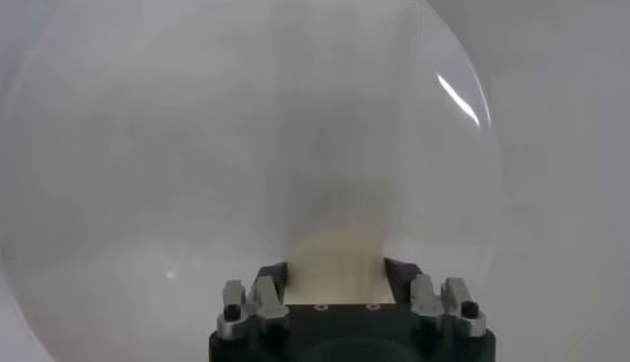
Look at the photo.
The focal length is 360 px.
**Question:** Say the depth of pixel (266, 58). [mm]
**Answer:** Around 232 millimetres

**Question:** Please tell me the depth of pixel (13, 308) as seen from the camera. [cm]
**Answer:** Around 20.7 centimetres

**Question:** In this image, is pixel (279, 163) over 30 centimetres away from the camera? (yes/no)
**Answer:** No

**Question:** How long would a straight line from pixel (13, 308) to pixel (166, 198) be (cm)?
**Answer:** Around 10.5 centimetres

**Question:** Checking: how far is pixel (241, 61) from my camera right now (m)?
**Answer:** Around 0.228 metres

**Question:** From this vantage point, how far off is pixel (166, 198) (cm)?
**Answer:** Around 22.1 centimetres

